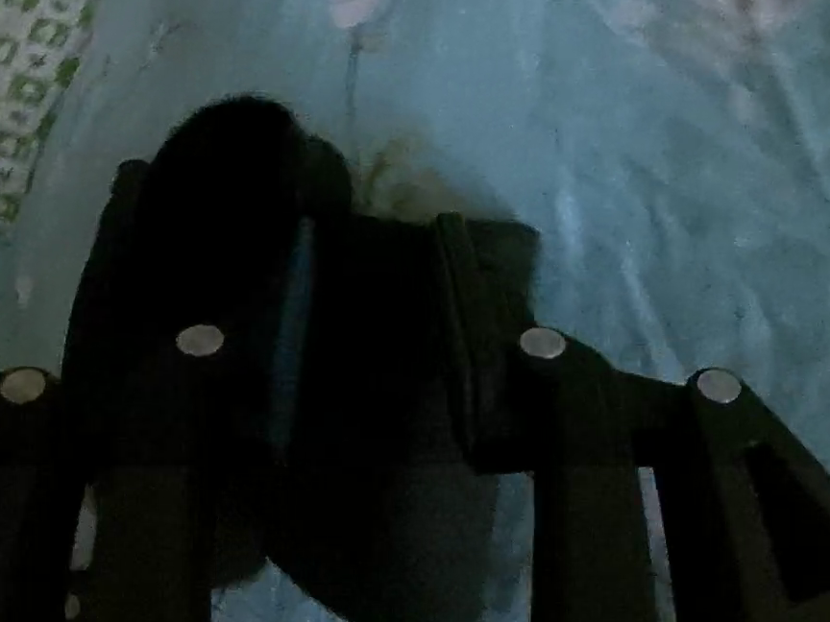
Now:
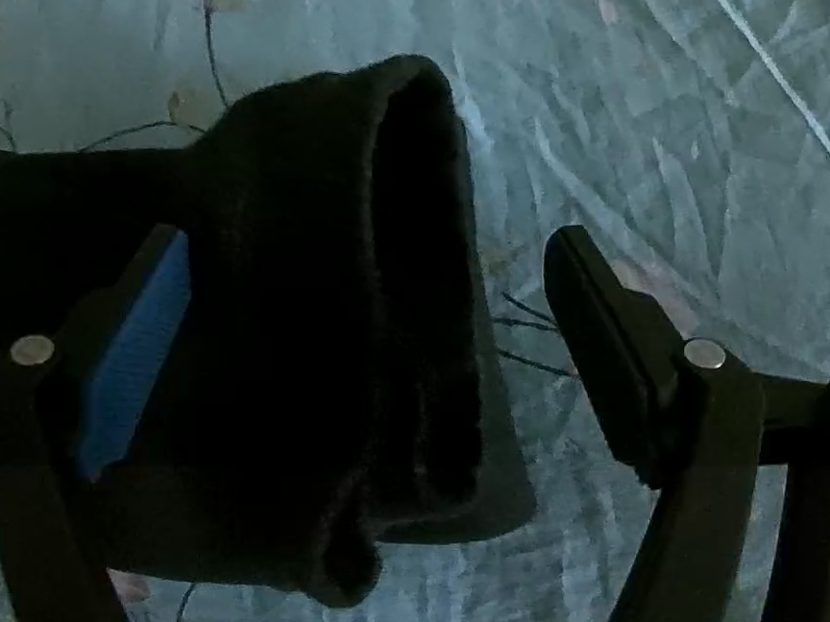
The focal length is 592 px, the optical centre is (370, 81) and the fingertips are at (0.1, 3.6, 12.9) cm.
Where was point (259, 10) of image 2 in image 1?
[398, 54]
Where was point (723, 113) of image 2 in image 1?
out of view
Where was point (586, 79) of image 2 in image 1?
[694, 192]
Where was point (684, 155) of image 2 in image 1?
[777, 317]
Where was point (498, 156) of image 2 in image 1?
[580, 266]
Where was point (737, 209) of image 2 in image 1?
[814, 406]
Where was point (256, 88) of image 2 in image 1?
[381, 143]
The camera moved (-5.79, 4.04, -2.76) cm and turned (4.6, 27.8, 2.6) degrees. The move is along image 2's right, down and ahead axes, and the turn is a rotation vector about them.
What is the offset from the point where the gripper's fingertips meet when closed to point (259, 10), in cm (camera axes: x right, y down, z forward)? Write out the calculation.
Same point in image 1: (398, 54)
Lens distortion: small
Corrected for the turn = (398, 54) rotated by (-4.6, -27.8, -2.6) degrees = (92, 108)
Shift in x = 92 - 259 = -167 px
Pixels from centre = 92 - 370 = -278 px
Depth = (focal length · move right - pixels from centre · move ahead) / shift = (592 · (-5.79) - (-278) · (-2.76)) / (-167) = (-3427.68 - 767.28) / (-167) = -4194.96 / (-167) = 25.1 cm
Right of the camera = (x - centre x) · depth / focal length = (259 - 370) · 25.1 / 592 = -4.7 cm
Down from the camera = (y - centre y) · depth / focal length = (10 - 81) · 25.1 / 592 = -3.0 cm
From the fingertips = (right, down, depth) - fingertips = (-4.7, -3.0, 25.1) - (0.1, 3.6, 12.9) = (-4.8, -6.6, 12.2) cm
Between the fingers? no
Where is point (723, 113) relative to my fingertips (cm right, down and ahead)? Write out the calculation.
Same point in image 1: out of view, so can't triangulate
Depth ≈ 16.2 cm
Right of the camera ≈ 11.1 cm
Down from the camera ≈ 1.0 cm
From the fingertips = (right, down, depth) - fingertips = (11.1, 1.0, 16.2) - (0.1, 3.6, 12.9) = (11.0, -2.6, 3.3) cm
Between the fingers? no
